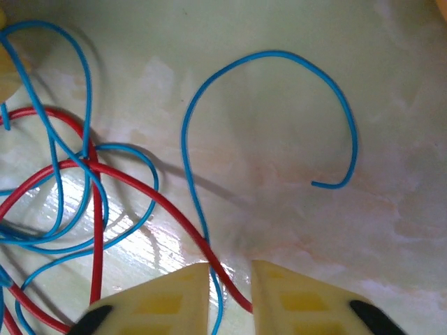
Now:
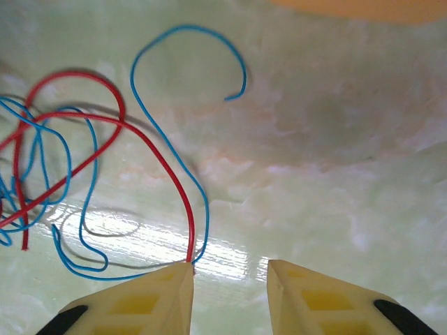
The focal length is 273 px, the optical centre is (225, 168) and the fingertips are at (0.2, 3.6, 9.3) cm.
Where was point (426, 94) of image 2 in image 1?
out of view
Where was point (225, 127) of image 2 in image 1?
[319, 208]
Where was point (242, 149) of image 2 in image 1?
[335, 245]
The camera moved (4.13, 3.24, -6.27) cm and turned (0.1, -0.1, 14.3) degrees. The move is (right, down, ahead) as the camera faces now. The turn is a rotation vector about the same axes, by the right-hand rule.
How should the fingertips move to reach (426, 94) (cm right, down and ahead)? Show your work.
Match in image 1: out of view, so can't triangulate
Estimated depth ≈ 16.8 cm
Right of the camera ≈ 12.6 cm
Down from the camera ≈ -4.6 cm
From the fingertips = (right, down, depth) − fingertips = (12.6, -4.6, 16.8) − (0.2, 3.6, 9.3) = (12.4, -8.2, 7.5) cm
Between the fingers? no
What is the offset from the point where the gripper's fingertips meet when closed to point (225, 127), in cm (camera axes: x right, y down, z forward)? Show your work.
Match in image 1: (319, 208)
Lens distortion: small
With the camera's turn undone = (319, 208) rotated by (-0.1, 0.1, -14.3) degrees = (327, 184)
Shift in x = 327 − 225 = 102 px
Pixels from centre = 327 − 225 = 102 px
Depth = (focal length × move right − pixels from centre × move ahead) ÷ shift = (273 × 4.13 − 102 × (-6.27)) ÷ 102 = (1127.49 − (-639.54)) ÷ 102 = 1767.03 ÷ 102 = 17.3 cm
Right of the camera = (x − centre x) × depth ÷ focal length = (225 − 225) × 17.3 ÷ 273 = 0.0 cm
Down from the camera = (y − centre y) × depth ÷ focal length = (127 − 168) × 17.3 ÷ 273 = -2.6 cm
From the fingertips = (right, down, depth) − fingertips = (0.0, -2.6, 17.3) − (0.2, 3.6, 9.3) = (-0.2, -6.2, 8.0) cm
Between the fingers? no
